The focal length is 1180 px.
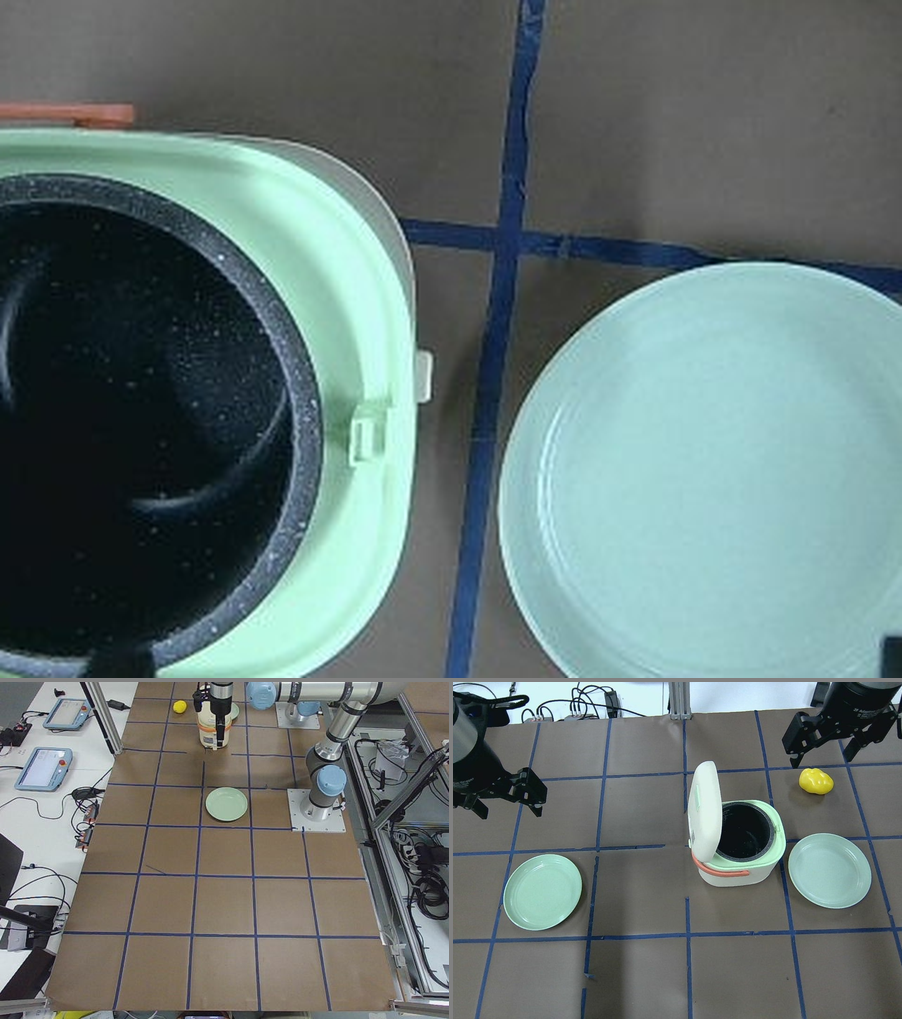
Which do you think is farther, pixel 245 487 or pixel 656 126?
pixel 656 126

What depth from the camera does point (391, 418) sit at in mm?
330

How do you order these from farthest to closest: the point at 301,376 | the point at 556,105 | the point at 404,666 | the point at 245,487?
1. the point at 404,666
2. the point at 556,105
3. the point at 245,487
4. the point at 301,376

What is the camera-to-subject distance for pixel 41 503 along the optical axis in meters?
0.407

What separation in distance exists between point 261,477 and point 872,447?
0.823 ft

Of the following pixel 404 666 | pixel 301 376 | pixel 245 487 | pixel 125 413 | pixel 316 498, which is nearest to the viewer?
pixel 301 376

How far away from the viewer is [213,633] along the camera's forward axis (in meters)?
0.326

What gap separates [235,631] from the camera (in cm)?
34.9

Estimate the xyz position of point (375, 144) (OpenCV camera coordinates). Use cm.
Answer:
(-3.1, -7.9, 47.4)

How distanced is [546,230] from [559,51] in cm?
7.2

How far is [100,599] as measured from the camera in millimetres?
363

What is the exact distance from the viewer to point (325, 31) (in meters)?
0.466

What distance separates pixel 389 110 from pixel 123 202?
0.186 m

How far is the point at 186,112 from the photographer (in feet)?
1.550

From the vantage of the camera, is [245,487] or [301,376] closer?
[301,376]

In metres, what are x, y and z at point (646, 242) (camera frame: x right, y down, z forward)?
(0.080, -0.039, 0.481)

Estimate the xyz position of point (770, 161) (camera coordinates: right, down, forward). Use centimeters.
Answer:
(12.9, -7.2, 47.4)

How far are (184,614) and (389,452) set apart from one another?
0.240 feet

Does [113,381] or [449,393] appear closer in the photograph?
[113,381]

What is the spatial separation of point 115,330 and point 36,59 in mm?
127

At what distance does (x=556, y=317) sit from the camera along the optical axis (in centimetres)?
48.8

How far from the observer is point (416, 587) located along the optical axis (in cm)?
51.1

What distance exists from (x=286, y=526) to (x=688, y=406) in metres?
0.215
